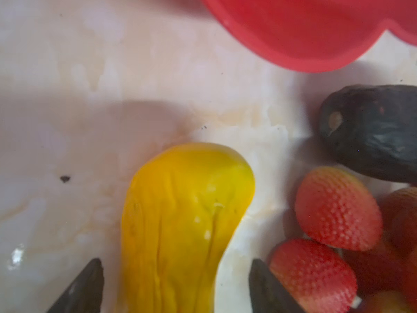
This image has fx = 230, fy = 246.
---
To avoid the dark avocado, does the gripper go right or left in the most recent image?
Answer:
Left.
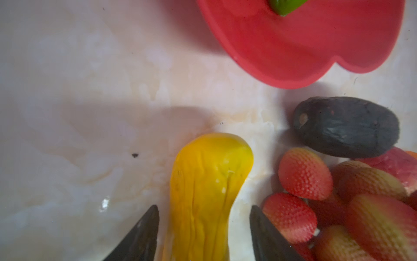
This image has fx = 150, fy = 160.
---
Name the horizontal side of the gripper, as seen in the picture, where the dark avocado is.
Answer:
Right.
